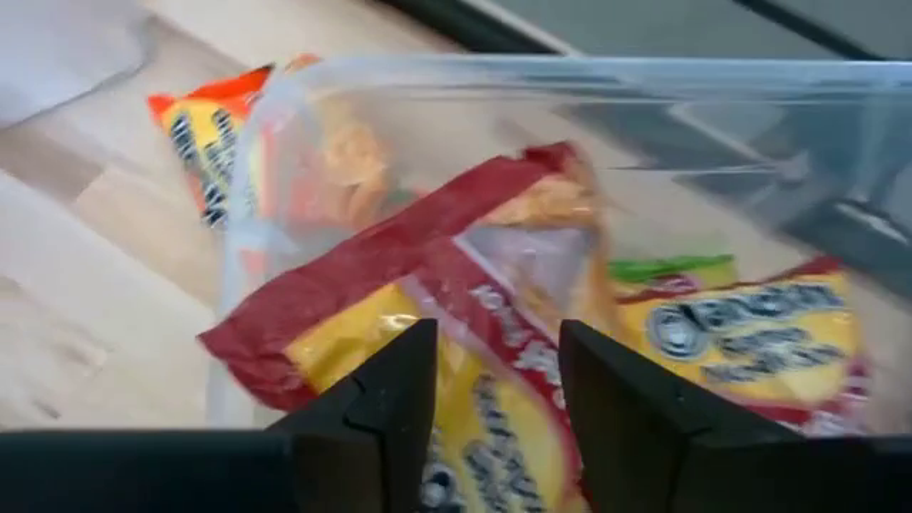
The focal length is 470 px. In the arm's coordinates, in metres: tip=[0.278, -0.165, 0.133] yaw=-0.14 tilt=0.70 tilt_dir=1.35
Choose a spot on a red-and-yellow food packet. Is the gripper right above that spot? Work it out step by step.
Red-and-yellow food packet: pixel (426, 285)
Going straight down, the gripper lands at: (494, 344)
Error right in the image ≈ -0.017 m
Error up in the image ≈ 0.013 m
Image right, in the arm's axes = (cos(yaw), sin(yaw)) = (cos(-0.14), sin(-0.14)) = (0.990, -0.140)
Image up, in the arm's axes = (-sin(yaw), cos(yaw)) = (0.140, 0.990)
Move = error right × image right + error up × image up = -0.017 × (0.990, -0.140) + 0.013 × (0.140, 0.990) = (-0.015, 0.015) m
Target = tip + move = (0.278, -0.165) + (-0.015, 0.015) = (0.263, -0.150) m
Distance to move = √((-0.015)² + 0.015²) = 0.021 m
Lined up (within 0.02 m)? 0.021 ≥ 0.02, so no
